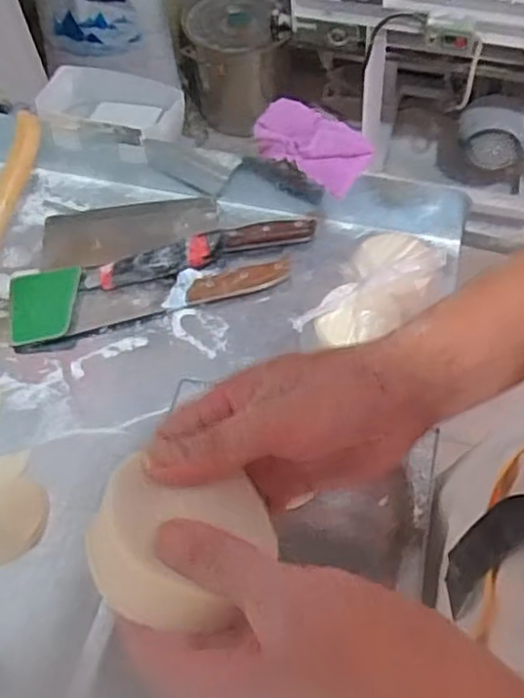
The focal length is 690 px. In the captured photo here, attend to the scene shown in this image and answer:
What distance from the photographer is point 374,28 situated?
1503 millimetres

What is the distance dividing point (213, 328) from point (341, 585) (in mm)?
526

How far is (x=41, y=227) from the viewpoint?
2.927ft

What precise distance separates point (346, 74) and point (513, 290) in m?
2.157

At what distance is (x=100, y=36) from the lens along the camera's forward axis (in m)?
1.959

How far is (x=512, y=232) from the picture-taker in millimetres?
1951

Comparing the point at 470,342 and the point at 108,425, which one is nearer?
the point at 470,342

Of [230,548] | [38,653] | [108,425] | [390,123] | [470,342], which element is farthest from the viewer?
[390,123]

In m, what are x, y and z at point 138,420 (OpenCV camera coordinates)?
(-0.124, 0.070, 0.741)

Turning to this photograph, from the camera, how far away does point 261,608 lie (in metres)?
0.279

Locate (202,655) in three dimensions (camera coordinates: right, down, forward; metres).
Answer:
(-0.022, 0.121, 0.291)

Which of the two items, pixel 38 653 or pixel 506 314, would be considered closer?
pixel 506 314

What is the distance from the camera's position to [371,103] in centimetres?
186.2

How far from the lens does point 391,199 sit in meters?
0.883

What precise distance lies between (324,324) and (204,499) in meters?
0.399

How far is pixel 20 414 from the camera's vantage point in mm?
754

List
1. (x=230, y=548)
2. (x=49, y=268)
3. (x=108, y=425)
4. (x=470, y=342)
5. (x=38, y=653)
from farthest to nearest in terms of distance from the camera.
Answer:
(x=49, y=268) > (x=108, y=425) > (x=38, y=653) > (x=470, y=342) > (x=230, y=548)

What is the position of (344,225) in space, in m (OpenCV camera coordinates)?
(0.109, -0.163, 0.874)

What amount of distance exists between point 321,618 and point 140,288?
590 millimetres

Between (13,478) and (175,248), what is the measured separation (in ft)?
0.966

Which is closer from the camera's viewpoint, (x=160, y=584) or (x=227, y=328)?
(x=160, y=584)

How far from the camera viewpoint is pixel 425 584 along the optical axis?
60.7 centimetres

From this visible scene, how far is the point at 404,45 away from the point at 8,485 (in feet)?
4.341
